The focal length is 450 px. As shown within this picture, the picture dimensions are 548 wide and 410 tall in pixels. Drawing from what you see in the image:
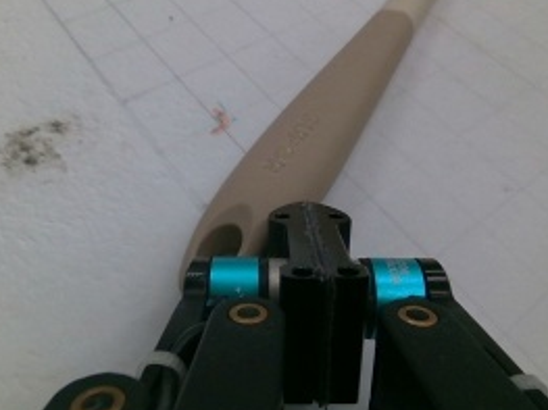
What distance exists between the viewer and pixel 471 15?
0.18 m

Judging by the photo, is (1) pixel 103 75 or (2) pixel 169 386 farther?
(1) pixel 103 75

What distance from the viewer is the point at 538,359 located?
10.7cm

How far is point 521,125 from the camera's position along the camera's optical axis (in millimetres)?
150

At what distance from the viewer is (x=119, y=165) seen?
0.13 meters

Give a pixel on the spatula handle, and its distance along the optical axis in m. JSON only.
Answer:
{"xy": [309, 140], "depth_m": 0.114}

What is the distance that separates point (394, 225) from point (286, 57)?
0.241ft

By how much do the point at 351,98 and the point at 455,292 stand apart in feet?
0.21

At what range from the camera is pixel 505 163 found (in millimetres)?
140

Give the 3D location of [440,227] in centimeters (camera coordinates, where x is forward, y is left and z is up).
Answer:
(12.6, -4.6, -0.6)

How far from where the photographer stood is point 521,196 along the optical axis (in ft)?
0.44

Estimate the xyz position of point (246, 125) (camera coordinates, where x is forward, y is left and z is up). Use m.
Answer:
(0.141, 0.009, 0.025)

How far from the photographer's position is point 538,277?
0.392ft

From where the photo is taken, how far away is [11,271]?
110mm

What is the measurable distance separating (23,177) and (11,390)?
0.06 meters

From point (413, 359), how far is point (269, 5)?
0.502 feet

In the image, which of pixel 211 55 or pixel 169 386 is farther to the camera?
pixel 211 55

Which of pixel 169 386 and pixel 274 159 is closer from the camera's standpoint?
pixel 169 386
